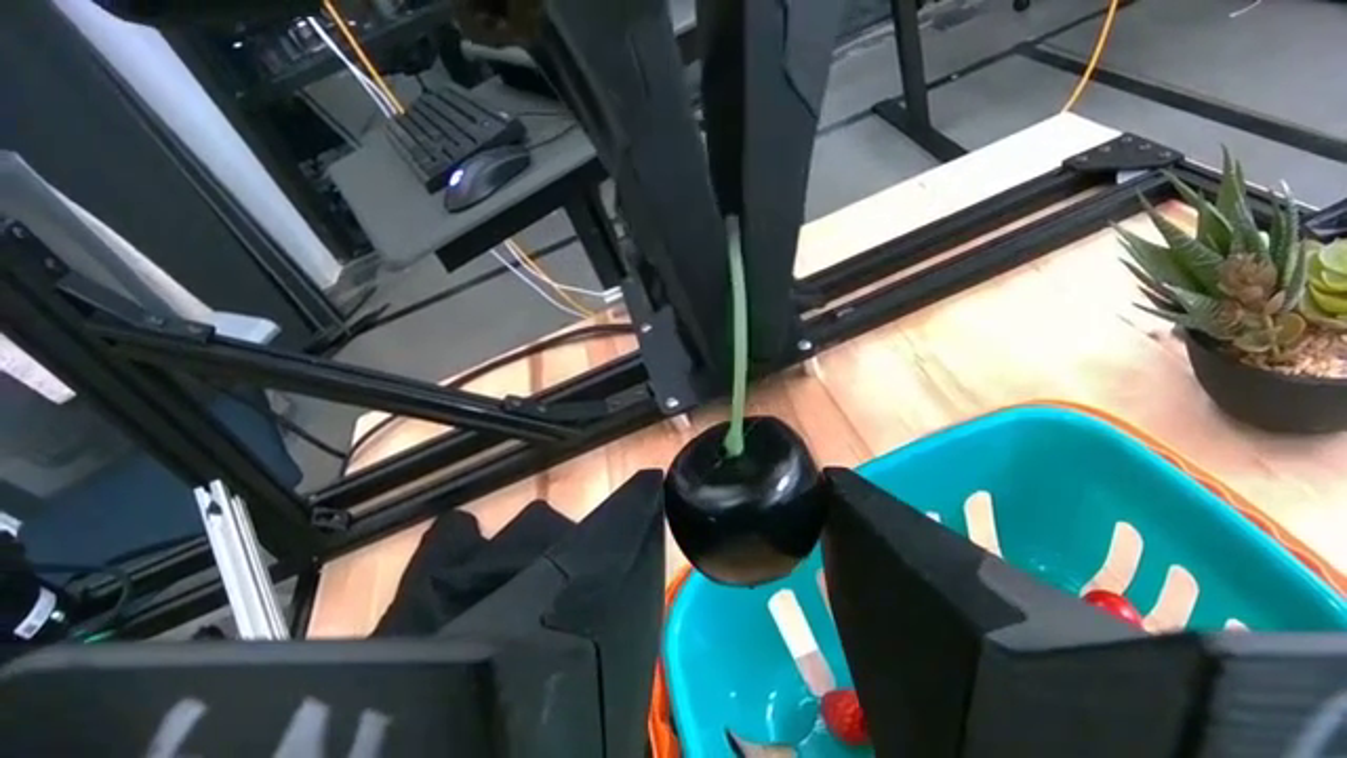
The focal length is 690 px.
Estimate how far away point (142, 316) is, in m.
0.402
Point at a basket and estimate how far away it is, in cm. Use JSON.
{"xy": [1044, 464], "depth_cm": 31.0}
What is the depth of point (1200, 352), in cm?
35.5
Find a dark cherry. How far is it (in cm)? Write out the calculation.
Location: (746, 504)
Opposite edges: (719, 424), (771, 580)
Apparent size = √((771 - 719)² + (580 - 424)²) = 164 px
Actual size ≈ 2.4 cm
Depth = focal length × actual size / apparent size = 690 × 2.4 / 164 = 10.1 cm
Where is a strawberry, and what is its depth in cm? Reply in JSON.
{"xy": [838, 708], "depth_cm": 31.3}
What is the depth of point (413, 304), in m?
3.019
